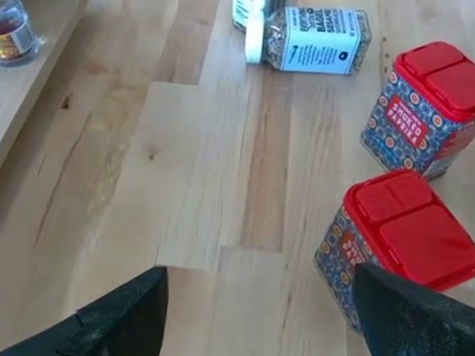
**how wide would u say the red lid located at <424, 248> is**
Somewhere near 0.065 m.

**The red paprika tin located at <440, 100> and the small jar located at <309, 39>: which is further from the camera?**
Farther: the small jar

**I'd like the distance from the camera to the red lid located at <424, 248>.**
The depth is 0.185 m.

